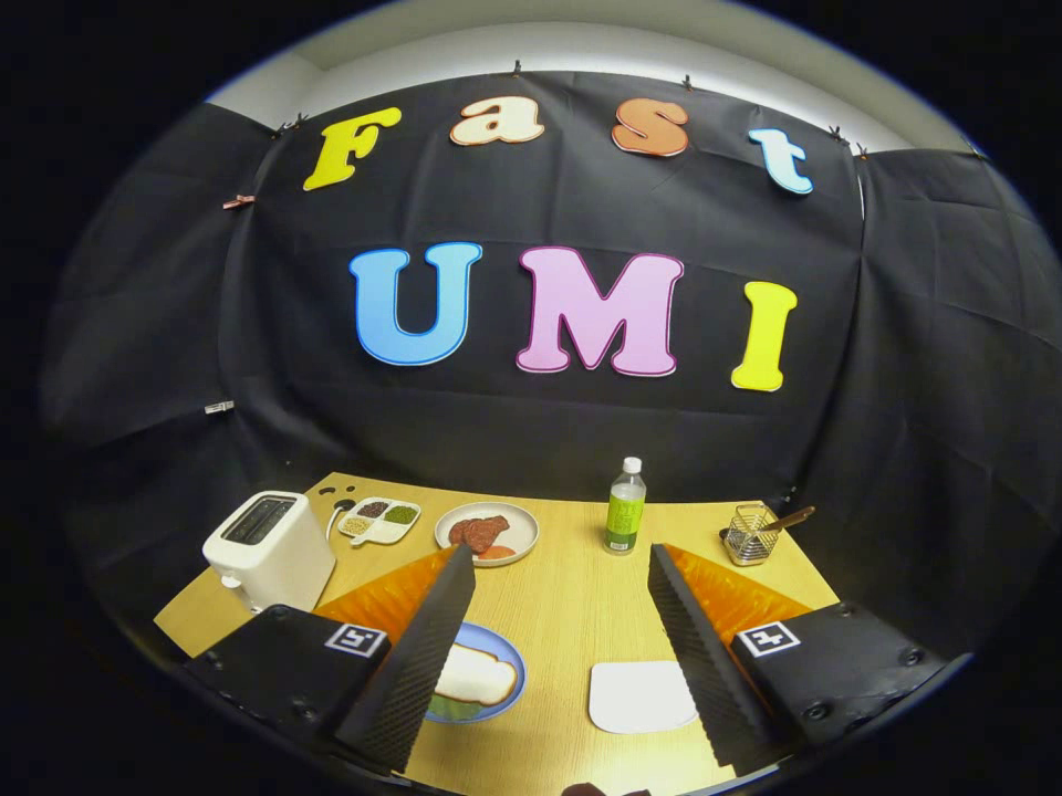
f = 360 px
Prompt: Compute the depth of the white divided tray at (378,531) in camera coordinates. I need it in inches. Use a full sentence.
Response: The range from the camera to the white divided tray at (378,531) is 23.9 inches.

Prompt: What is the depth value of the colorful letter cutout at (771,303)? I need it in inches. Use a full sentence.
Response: Along the camera's viewing axis, the colorful letter cutout at (771,303) is 28.7 inches out.

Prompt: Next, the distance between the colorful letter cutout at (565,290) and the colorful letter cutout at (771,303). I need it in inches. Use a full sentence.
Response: The colorful letter cutout at (565,290) and the colorful letter cutout at (771,303) sit about 19.1 inches from each other.

